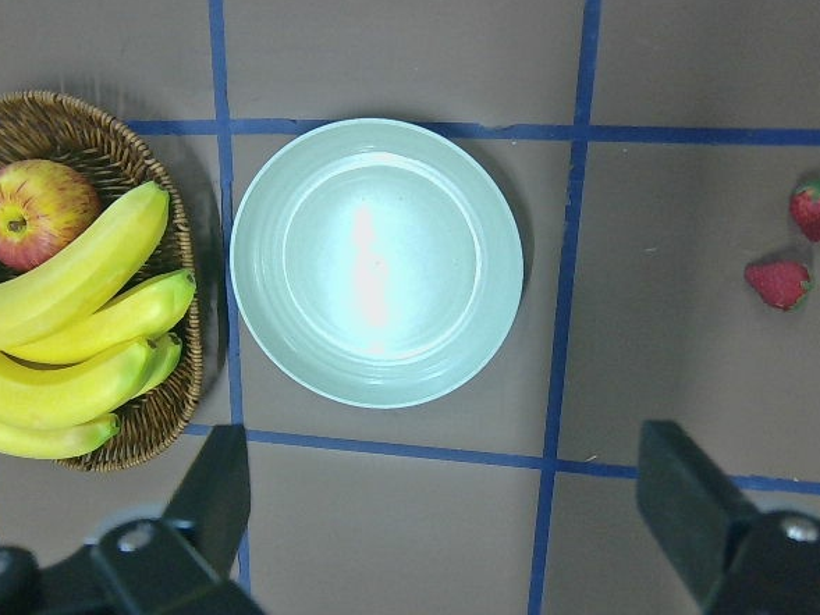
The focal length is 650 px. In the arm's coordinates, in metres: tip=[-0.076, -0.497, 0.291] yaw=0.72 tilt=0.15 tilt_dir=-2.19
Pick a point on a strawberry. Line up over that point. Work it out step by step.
Strawberry: pixel (781, 281)
Where the gripper would land: (483, 237)
Offset right in the picture ≈ 0.179 m
Offset up in the picture ≈ -0.023 m
Picture right, in the arm's axes = (cos(yaw), sin(yaw)) = (cos(0.72), sin(0.72)) = (0.752, 0.659)
Picture up, in the arm's axes = (-sin(yaw), cos(yaw)) = (-0.659, 0.752)
Move = offset right · picture right + offset up · picture up = 0.179 · (0.752, 0.659) + (-0.023) · (-0.659, 0.752) = (0.150, 0.101) m
Target = tip + move = (-0.076, -0.497) + (0.150, 0.101) = (0.074, -0.396) m
Distance to move = √(0.150² + 0.101²) = 0.181 m
Lined up before the move (within 0.02 m)? 0.181 ≥ 0.02, so no
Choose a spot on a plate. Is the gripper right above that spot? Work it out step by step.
Plate: pixel (376, 259)
Where the gripper would land: (483, 237)
Offset right in the picture ≈ -0.073 m
Offset up in the picture ≈ -0.018 m
Picture right, in the arm's axes = (cos(yaw), sin(yaw)) = (cos(0.72), sin(0.72)) = (0.752, 0.659)
Picture up, in the arm's axes = (-sin(yaw), cos(yaw)) = (-0.659, 0.752)
Move = offset right · picture right + offset up · picture up = -0.073 · (0.752, 0.659) + (-0.018) · (-0.659, 0.752) = (-0.043, -0.062) m
Target = tip + move = (-0.076, -0.497) + (-0.043, -0.062) = (-0.119, -0.559) m
Distance to move = √((-0.043)² + (-0.062)²) = 0.075 m
Lined up (within 0.02 m)? 0.075 ≥ 0.02, so no
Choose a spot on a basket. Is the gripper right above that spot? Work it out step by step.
Basket: pixel (24, 124)
Where the gripper would land: (483, 237)
Offset right in the picture ≈ -0.314 m
Offset up in the picture ≈ 0.076 m
Picture right, in the arm's axes = (cos(yaw), sin(yaw)) = (cos(0.72), sin(0.72)) = (0.752, 0.659)
Picture up, in the arm's axes = (-sin(yaw), cos(yaw)) = (-0.659, 0.752)
Move = offset right · picture right + offset up · picture up = -0.314 · (0.752, 0.659) + 0.076 · (-0.659, 0.752) = (-0.286, -0.150) m
Target = tip + move = (-0.076, -0.497) + (-0.286, -0.150) = (-0.362, -0.647) m
Distance to move = √((-0.286)² + (-0.150)²) = 0.323 m
Lined up (within 0.02 m)? 0.323 ≥ 0.02, so no
